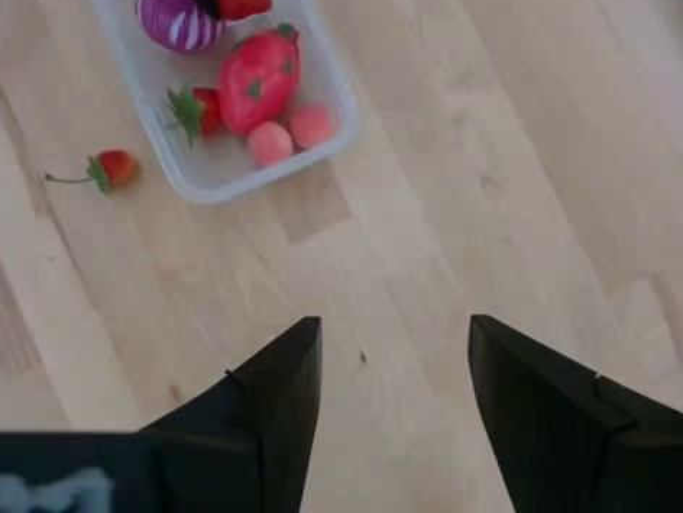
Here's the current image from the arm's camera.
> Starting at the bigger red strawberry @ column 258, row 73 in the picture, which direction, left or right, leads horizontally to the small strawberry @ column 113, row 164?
Left.
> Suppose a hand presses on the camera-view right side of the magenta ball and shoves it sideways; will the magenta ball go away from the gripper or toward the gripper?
Away from the gripper.
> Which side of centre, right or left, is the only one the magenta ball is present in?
Left.
